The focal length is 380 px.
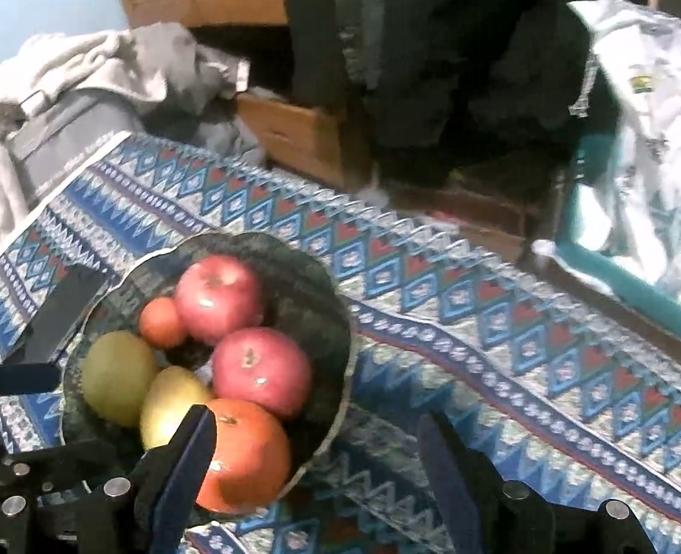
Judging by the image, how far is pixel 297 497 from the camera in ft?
0.679

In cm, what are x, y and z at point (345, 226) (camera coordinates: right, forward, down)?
(0.5, 34.8, -4.7)

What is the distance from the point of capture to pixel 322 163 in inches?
33.56

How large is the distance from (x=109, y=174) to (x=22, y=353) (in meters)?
0.266

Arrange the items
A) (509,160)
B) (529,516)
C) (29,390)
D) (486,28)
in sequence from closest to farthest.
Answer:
1. (529,516)
2. (29,390)
3. (486,28)
4. (509,160)

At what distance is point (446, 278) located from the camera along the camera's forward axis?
0.299 m

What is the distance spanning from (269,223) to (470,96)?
0.367 meters

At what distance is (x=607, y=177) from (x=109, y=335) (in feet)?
1.873

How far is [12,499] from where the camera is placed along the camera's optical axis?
0.051 m

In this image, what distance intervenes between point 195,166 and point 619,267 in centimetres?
49.4

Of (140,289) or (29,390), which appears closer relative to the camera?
(29,390)

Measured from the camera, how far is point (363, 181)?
35.47 inches

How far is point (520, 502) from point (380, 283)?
0.257 meters

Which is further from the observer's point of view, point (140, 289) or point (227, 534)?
point (140, 289)

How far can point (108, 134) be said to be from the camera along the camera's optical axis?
0.502 meters

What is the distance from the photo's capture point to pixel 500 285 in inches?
11.19

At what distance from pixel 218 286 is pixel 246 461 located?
0.136 m

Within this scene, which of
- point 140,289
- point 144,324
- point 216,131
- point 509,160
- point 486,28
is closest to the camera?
point 144,324

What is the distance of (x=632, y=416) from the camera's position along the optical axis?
0.222 metres

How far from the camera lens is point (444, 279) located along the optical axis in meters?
0.299

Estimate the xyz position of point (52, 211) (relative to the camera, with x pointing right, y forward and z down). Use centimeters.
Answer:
(-40.9, 42.3, -10.8)

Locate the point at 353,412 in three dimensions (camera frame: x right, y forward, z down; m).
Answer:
(0.010, 0.241, 0.090)

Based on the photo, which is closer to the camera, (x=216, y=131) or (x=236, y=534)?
(x=236, y=534)
